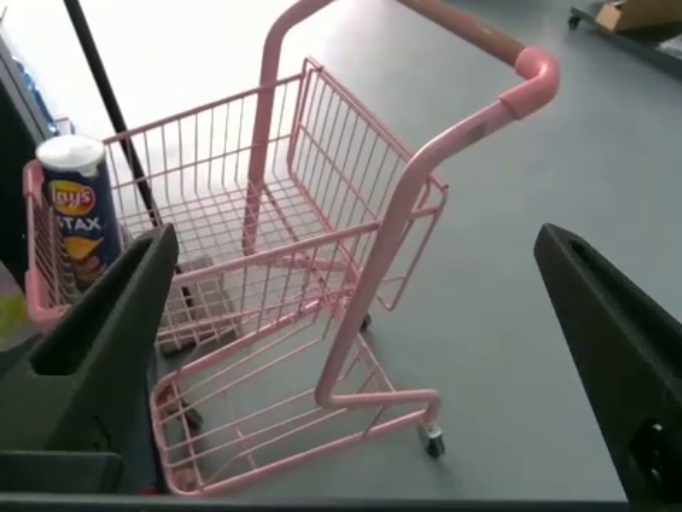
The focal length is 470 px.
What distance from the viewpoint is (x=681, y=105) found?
7.721ft

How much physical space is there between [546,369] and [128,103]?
2204mm

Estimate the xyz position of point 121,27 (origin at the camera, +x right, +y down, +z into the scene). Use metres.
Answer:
(-1.347, -1.397, 2.773)

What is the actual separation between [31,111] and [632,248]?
72.80 inches

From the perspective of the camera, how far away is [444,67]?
268.6 cm

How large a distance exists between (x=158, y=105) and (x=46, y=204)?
1.91 metres

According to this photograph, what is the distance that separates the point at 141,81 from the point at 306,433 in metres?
2.12

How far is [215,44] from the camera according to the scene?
273.4cm

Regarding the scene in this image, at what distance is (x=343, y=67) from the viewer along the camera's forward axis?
8.711 ft

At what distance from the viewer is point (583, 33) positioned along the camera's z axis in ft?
9.43

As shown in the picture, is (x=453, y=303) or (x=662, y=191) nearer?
(x=453, y=303)

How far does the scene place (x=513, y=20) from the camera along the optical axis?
3163 millimetres

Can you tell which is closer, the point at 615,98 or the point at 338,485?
the point at 338,485

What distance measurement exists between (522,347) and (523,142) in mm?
1067

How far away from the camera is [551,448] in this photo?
3.941 feet

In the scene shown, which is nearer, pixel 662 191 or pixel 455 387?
pixel 455 387

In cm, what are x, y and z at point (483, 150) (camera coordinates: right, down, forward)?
(60.8, -45.3, 202.7)

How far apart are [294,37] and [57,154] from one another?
2712 millimetres

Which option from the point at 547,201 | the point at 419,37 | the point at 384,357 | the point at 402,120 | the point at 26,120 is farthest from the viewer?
the point at 419,37

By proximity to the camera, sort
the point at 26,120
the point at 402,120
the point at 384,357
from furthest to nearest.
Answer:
the point at 402,120 → the point at 384,357 → the point at 26,120

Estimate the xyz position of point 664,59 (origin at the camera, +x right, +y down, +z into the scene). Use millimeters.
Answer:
(1644, -1005, 2452)

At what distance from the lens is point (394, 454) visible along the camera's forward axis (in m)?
1.17

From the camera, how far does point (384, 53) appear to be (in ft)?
9.18
